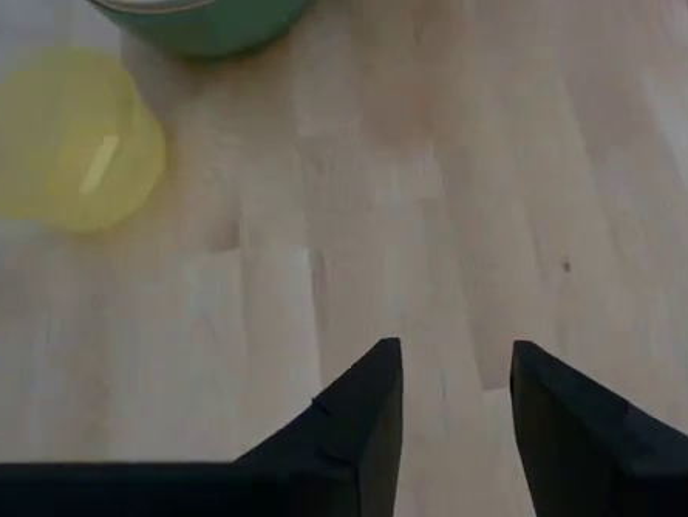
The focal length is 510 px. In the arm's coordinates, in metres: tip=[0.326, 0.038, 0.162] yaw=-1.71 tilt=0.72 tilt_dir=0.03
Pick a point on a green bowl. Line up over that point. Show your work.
Green bowl: at (203, 27)
Going straight down, the gripper lands at: (470, 421)
Gap right in the picture ≈ -0.145 m
Gap up in the picture ≈ 0.220 m
Picture right, in the arm's axes = (cos(yaw), sin(yaw)) = (cos(-1.71), sin(-1.71)) = (-0.139, -0.990)
Picture up, in the arm's axes = (-sin(yaw), cos(yaw)) = (0.990, -0.139)
Move = gap right × picture right + gap up × picture up = -0.145 × (-0.139, -0.990) + 0.220 × (0.990, -0.139) = (0.238, 0.113) m
Goal = tip + move = (0.326, 0.038) + (0.238, 0.113) = (0.564, 0.151) m
Distance to move = √(0.238² + 0.113²) = 0.263 m
Already lined up (within 0.02 m)? 0.263 ≥ 0.02, so no
